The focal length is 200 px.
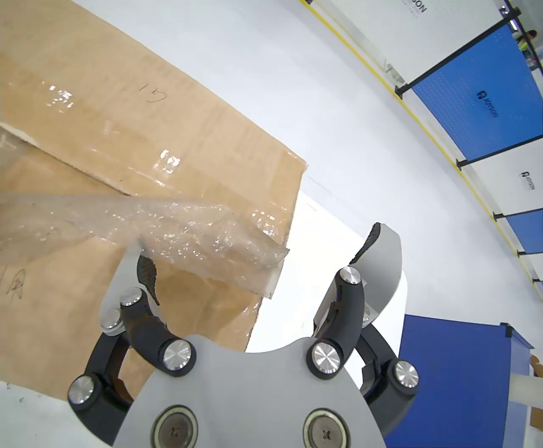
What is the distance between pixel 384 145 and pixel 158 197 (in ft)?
6.98

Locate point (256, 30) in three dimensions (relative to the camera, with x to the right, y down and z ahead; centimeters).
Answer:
(-4.2, -134.1, 136.7)

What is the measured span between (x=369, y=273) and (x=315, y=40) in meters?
2.28

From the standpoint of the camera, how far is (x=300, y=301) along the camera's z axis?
0.36 metres

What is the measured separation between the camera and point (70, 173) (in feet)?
0.39

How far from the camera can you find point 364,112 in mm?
1767

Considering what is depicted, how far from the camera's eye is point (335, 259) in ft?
1.39

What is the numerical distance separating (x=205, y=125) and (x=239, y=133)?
0.03 metres

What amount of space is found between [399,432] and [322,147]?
1.42 metres

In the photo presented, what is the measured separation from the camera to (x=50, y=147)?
11.7 cm

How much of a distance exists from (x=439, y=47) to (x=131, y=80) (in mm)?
2886

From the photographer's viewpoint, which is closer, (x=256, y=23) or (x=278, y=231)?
(x=278, y=231)

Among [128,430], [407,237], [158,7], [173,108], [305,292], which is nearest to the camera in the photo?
[128,430]

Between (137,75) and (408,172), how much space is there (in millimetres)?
2336

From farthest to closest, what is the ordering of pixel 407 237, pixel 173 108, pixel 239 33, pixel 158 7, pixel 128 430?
1. pixel 407 237
2. pixel 239 33
3. pixel 158 7
4. pixel 173 108
5. pixel 128 430

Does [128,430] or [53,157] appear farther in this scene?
[53,157]

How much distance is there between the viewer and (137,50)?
0.510 feet

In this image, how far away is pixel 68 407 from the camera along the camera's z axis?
7.93 inches

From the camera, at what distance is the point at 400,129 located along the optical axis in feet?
6.64

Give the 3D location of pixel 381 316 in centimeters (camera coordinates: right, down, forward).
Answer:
(27.4, 22.6, 45.6)

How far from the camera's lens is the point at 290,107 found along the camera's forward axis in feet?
4.41

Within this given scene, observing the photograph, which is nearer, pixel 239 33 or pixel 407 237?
pixel 239 33

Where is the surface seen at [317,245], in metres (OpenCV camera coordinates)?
(0.108, 0.055, 0.407)
